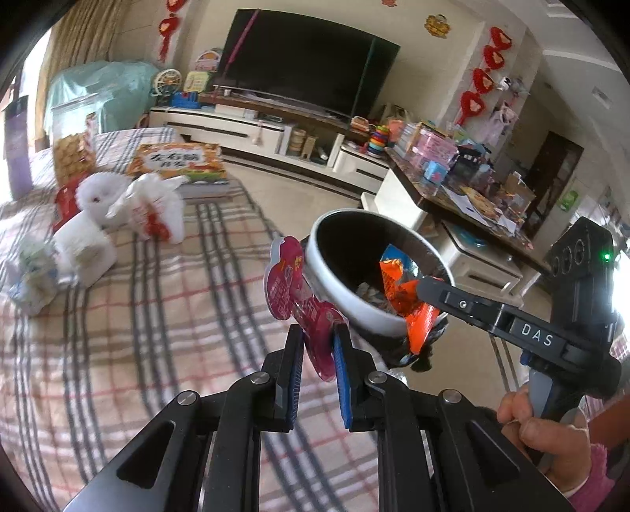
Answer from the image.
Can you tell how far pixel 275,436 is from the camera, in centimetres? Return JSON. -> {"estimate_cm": 13.6}
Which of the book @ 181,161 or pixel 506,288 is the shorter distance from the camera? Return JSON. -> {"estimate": "book @ 181,161"}
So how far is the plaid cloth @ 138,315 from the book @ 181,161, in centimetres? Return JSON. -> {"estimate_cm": 26.0}
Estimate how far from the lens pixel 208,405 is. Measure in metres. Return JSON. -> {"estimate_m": 0.067}
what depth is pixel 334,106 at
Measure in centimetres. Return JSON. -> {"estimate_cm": 138.7}
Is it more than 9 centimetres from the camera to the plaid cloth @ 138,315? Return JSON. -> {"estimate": true}
